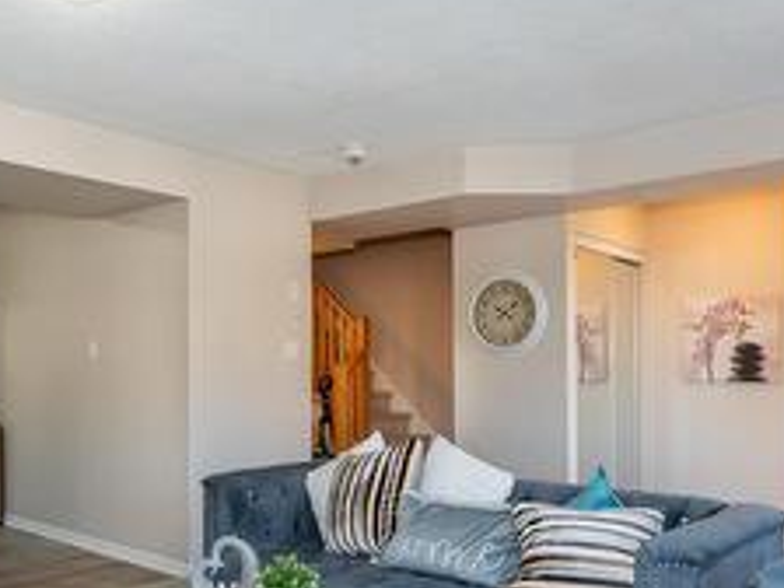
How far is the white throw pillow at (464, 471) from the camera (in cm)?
322.3
